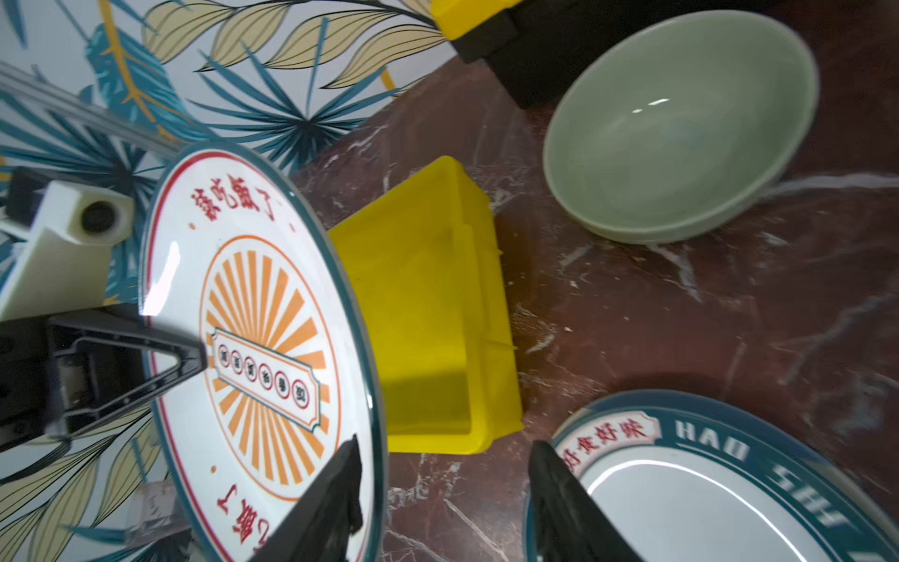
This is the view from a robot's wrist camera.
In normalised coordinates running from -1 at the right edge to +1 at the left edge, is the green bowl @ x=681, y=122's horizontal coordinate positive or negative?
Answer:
Negative
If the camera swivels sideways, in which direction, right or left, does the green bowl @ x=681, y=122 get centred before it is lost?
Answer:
Right
